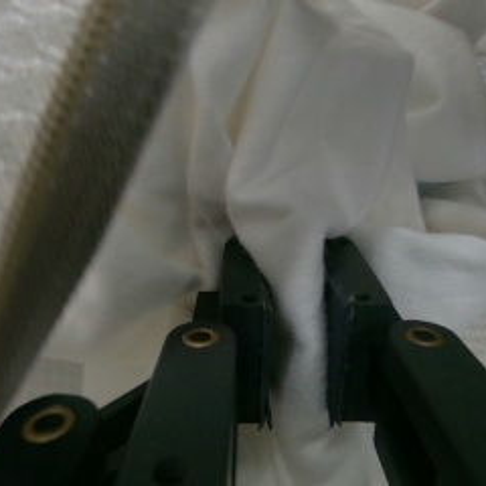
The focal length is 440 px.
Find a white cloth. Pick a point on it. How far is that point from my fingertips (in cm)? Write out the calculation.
Where the fingertips would meet: at (276, 272), depth ≈ 11.4 cm
White cloth: at (322, 108), depth ≈ 9.7 cm
Forward = object depth - fingertip depth = 9.7 - 11.4 = -1.7 cm
Right of the fingertips ≈ 0.9 cm
Down from the fingertips ≈ -3.7 cm
Total distance = √(forward² + right² + down²) = √((-1.7)² + 0.9² + (-3.7)²) = 4.2 cm
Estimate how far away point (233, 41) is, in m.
0.10
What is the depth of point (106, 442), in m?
0.06
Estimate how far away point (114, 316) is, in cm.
10.2
